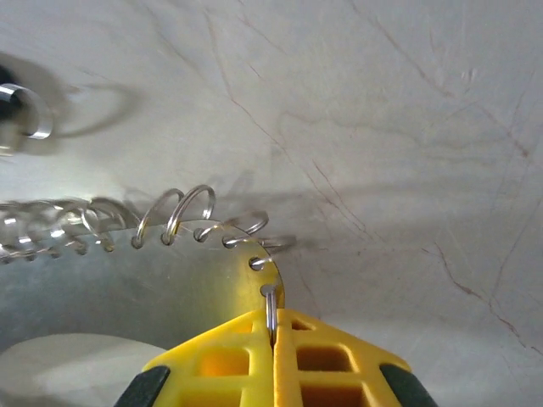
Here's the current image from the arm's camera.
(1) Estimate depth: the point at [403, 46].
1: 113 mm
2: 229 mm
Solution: 1: 113 mm
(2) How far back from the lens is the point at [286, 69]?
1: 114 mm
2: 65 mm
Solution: 1: 114 mm
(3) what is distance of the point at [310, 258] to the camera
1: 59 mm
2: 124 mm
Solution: 2: 124 mm
